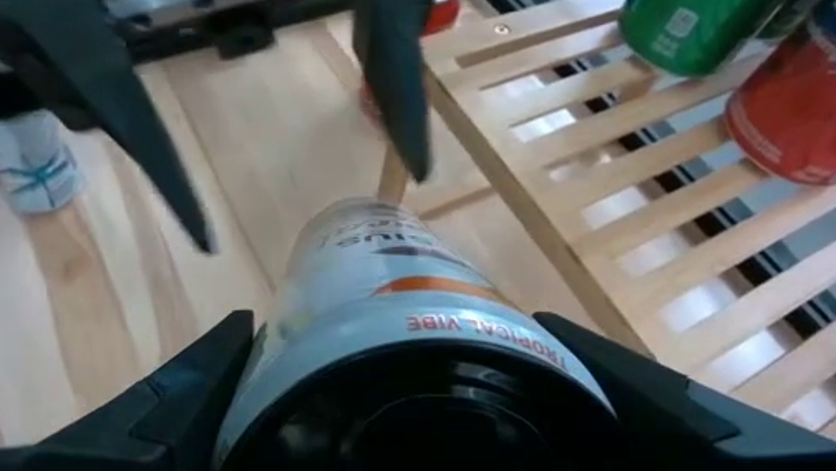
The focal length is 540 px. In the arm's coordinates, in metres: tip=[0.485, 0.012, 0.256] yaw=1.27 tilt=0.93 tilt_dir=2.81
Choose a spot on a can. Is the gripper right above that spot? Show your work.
Can: at (813, 106)
Spot straight below the gripper: (413, 340)
Error right in the image ≈ 0.185 m
Error up in the image ≈ 0.133 m
Image right, in the arm's axes = (cos(yaw), sin(yaw)) = (cos(1.27), sin(1.27)) = (0.296, 0.955)
Image up, in the arm's axes = (-sin(yaw), cos(yaw)) = (-0.955, 0.296)
Move = error right * image right + error up * image up = 0.185 * (0.296, 0.955) + 0.133 * (-0.955, 0.296) = (-0.072, 0.216) m
Target = tip + move = (0.485, 0.012) + (-0.072, 0.216) = (0.413, 0.228) m
Distance to move = sqrt((-0.072)^2 + 0.216^2) = 0.228 m
Lined up (within 0.02 m)? 0.228 >= 0.02, so no
